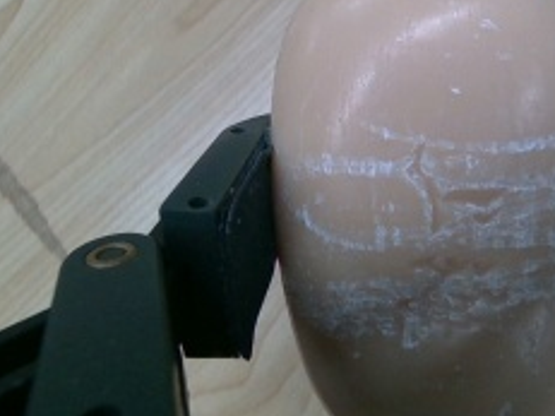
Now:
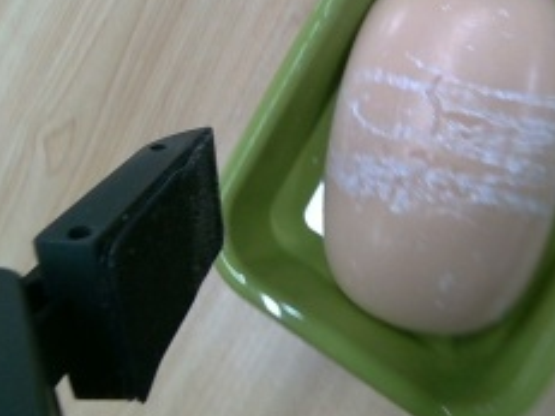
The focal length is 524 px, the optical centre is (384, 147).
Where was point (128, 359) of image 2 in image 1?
on the gripper
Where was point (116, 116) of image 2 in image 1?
out of view
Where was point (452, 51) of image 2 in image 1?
moved
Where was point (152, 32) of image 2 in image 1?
out of view
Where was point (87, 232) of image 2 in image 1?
on the gripper
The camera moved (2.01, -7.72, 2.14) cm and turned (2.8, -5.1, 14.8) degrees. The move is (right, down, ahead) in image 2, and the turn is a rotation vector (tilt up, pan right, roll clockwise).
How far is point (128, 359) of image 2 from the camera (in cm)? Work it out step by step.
Same point in image 1: it moves with the camera, so can't triangulate
Depth by eye: about 6.7 cm
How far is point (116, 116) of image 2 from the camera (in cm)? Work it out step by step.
Same point in image 1: out of view, so can't triangulate
Depth by eye: about 17.5 cm
